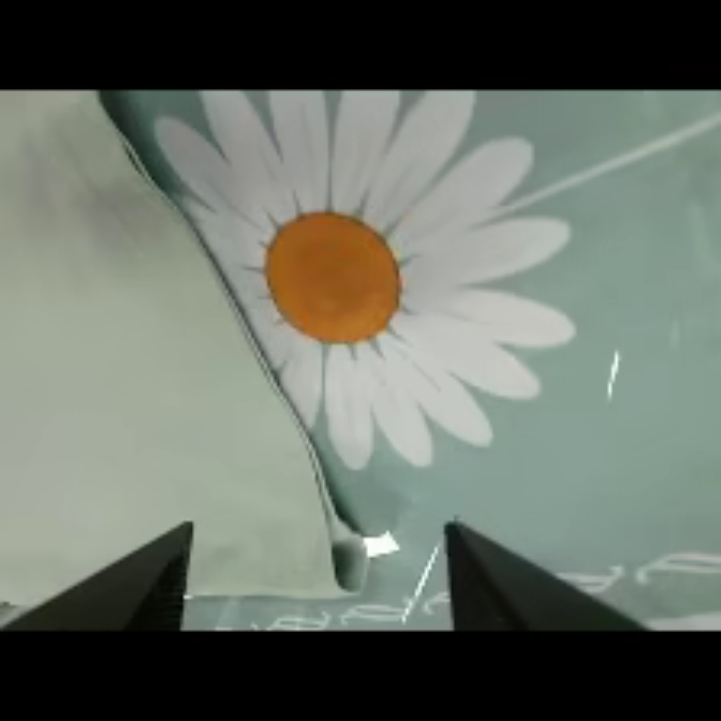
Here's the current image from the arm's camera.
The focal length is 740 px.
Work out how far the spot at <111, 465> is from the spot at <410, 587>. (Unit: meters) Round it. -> 0.13 m
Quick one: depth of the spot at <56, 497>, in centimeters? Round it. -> 31 cm
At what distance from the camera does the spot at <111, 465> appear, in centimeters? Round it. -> 29 cm
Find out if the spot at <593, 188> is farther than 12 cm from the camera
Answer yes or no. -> yes
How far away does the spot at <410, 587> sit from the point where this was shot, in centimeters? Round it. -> 28 cm
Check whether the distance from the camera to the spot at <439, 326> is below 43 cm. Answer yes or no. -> yes
